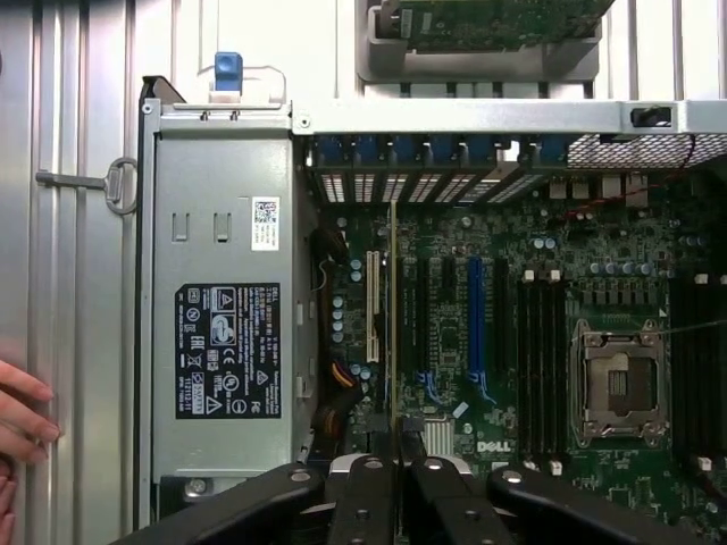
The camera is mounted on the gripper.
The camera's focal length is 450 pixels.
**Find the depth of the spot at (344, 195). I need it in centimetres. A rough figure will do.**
About 33 centimetres.

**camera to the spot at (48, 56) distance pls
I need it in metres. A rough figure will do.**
Roughly 0.38 metres from the viewpoint.

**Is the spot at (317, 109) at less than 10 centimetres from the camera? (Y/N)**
N

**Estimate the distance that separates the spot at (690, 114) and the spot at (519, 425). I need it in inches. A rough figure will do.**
Best guess: 10 inches.

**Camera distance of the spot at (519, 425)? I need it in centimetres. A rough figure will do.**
Close to 35 centimetres.

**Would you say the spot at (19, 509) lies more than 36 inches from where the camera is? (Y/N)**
N

